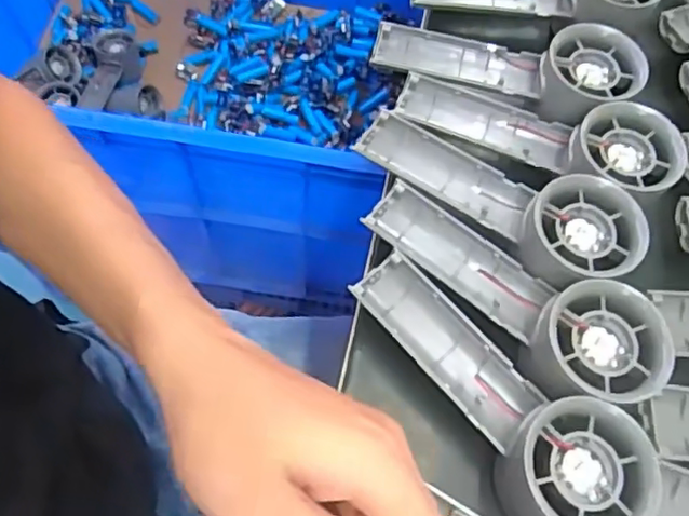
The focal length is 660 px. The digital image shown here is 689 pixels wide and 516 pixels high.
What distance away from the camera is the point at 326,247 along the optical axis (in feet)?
2.18

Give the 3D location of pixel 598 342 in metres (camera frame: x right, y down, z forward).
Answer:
(0.120, 0.038, 0.314)

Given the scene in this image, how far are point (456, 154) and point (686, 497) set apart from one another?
7.88 inches

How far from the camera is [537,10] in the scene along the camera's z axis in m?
0.42

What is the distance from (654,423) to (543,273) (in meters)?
0.09

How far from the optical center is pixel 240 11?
92.6cm

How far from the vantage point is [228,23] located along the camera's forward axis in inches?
36.20

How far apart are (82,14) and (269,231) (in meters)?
0.50

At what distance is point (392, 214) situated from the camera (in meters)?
0.36

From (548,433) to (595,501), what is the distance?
3.2 cm

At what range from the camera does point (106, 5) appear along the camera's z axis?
0.91 meters

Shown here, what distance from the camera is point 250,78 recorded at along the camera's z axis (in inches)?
33.90

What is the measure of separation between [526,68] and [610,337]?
0.17 metres

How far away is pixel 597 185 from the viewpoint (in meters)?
0.34

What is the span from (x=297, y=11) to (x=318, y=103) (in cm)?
15.9

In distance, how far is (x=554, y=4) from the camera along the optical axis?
1.378 feet

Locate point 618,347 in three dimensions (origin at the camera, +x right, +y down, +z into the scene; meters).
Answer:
(0.130, 0.040, 0.315)

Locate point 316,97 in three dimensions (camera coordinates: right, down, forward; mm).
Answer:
(-37, -226, 885)
